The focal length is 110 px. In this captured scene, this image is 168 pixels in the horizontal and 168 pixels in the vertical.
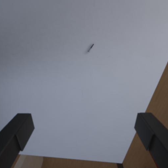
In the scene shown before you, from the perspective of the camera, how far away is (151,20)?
0.27 meters

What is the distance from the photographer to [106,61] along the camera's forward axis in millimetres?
311

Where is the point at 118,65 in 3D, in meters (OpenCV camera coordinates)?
(0.097, -0.052, 0.315)

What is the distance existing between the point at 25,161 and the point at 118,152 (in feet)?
3.61

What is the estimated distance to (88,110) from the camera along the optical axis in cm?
38.7

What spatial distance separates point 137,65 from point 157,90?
3.649 feet

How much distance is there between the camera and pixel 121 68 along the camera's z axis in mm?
319

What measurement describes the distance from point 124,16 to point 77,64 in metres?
0.16

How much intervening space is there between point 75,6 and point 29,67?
0.20 m

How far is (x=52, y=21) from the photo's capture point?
0.888 ft

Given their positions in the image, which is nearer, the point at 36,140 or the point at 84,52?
the point at 84,52

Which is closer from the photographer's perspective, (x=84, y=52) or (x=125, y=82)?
(x=84, y=52)

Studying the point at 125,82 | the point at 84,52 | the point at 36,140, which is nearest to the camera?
the point at 84,52

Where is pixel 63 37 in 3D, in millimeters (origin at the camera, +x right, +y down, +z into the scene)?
(-54, -121, 285)

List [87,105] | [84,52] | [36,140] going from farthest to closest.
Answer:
1. [36,140]
2. [87,105]
3. [84,52]

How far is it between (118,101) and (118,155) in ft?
0.95

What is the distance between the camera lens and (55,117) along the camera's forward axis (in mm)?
403

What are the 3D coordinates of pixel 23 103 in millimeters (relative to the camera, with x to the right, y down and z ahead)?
(-208, 66, 379)

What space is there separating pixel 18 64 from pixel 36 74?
5.7 centimetres

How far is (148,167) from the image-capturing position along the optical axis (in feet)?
5.96

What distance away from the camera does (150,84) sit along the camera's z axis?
0.34m

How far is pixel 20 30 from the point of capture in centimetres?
28.1
